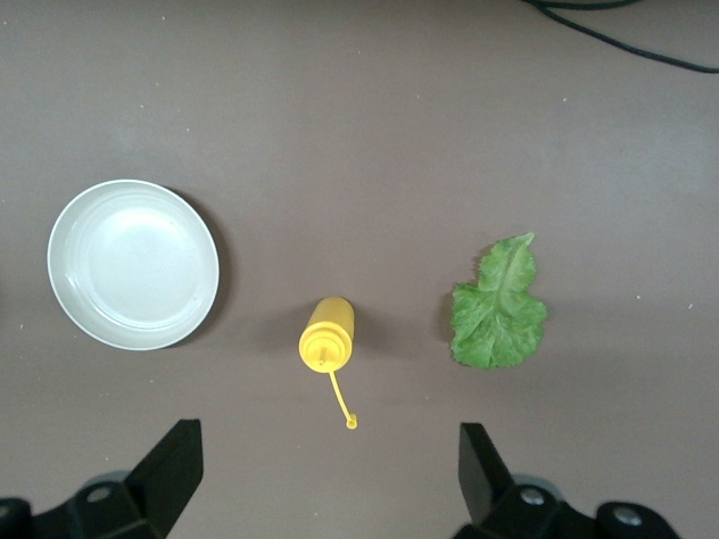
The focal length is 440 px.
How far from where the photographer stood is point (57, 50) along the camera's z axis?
502 millimetres

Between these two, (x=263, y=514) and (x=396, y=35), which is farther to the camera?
(x=263, y=514)

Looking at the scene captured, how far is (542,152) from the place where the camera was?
0.51m

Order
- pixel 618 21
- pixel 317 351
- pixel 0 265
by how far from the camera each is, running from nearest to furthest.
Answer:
pixel 317 351 → pixel 618 21 → pixel 0 265

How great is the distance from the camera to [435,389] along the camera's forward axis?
544 millimetres

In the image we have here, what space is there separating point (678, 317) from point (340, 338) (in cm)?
42.7

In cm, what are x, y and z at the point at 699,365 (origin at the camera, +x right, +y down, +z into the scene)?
(41.9, 11.9, 53.3)

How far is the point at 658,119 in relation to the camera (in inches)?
19.60

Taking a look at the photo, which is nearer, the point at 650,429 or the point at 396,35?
the point at 396,35

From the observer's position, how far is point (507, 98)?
498 millimetres

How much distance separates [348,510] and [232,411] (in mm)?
199

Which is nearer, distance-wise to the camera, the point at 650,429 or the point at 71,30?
the point at 71,30

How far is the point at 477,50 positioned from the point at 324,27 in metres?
0.17

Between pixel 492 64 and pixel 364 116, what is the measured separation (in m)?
0.15

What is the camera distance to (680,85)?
1.616 feet

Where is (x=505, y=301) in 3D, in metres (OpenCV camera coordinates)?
(0.170, 0.038, 0.509)

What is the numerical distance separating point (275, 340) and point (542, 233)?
0.34 metres

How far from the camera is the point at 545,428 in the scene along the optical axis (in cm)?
54.8

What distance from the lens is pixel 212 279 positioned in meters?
0.52

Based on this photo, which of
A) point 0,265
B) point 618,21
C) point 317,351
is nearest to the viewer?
point 317,351

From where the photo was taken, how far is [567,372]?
1.764ft

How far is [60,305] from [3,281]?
0.07m

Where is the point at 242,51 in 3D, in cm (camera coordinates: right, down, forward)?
(-13.2, -24.6, 49.7)
